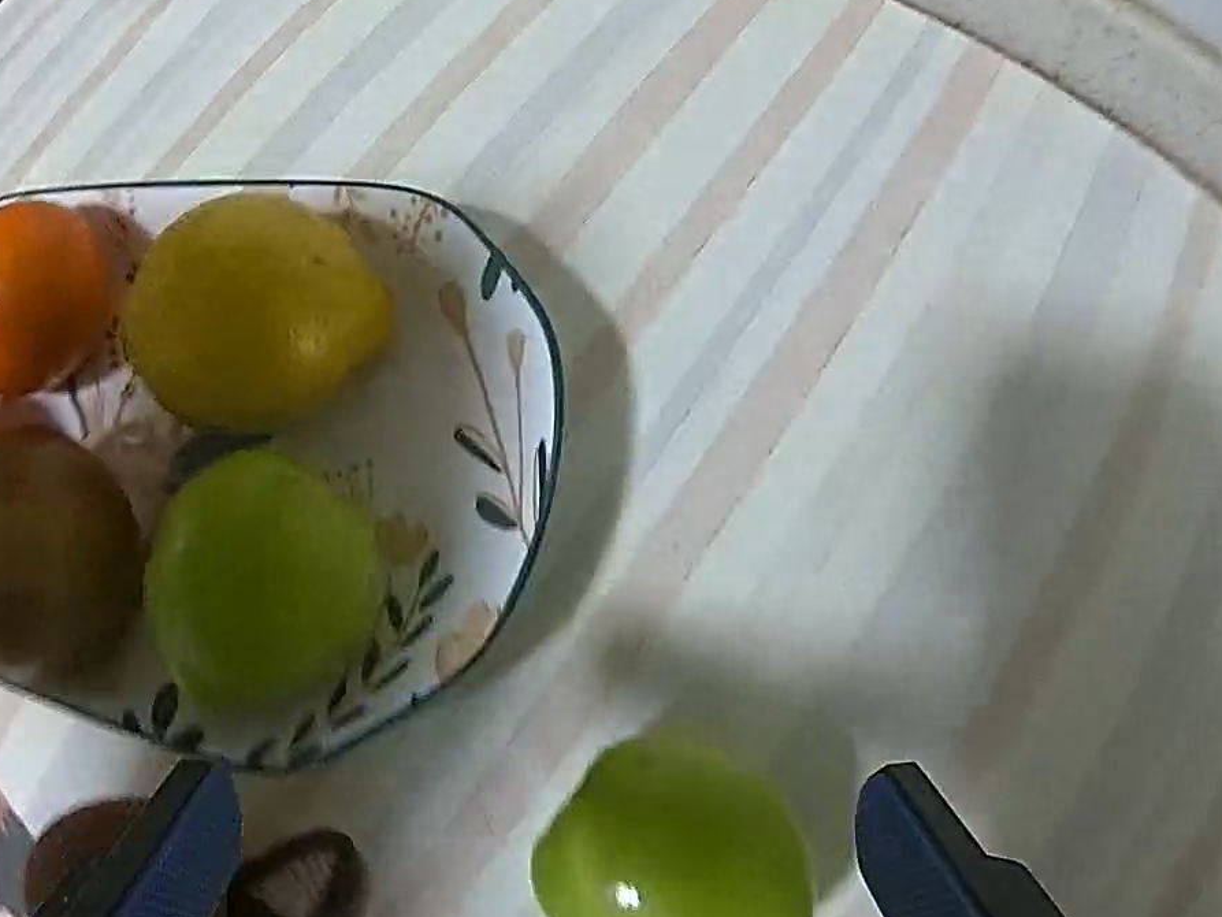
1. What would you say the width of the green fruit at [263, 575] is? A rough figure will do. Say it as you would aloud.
two inches
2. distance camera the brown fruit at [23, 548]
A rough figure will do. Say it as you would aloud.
seven inches
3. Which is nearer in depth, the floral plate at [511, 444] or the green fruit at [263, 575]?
the green fruit
